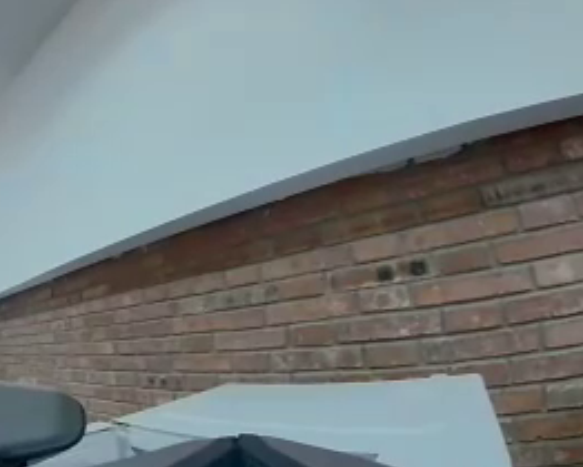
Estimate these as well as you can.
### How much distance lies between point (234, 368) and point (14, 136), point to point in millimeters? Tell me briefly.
My estimate is 2062 mm.

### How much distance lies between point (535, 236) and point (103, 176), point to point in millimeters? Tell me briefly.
My estimate is 1234 mm.

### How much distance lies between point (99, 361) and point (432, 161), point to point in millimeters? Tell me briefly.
My estimate is 1316 mm.

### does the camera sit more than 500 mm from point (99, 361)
yes

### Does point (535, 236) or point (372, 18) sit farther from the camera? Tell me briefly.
Probably point (372, 18).

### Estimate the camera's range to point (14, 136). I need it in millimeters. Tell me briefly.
Roughly 1695 mm from the viewpoint.

